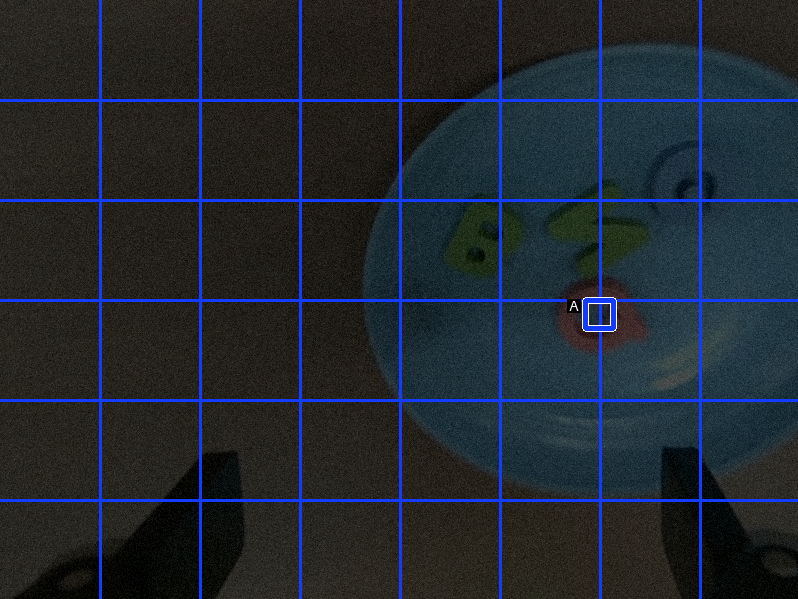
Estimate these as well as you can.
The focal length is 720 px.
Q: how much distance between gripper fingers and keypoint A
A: 13.7 centimetres, roughly.
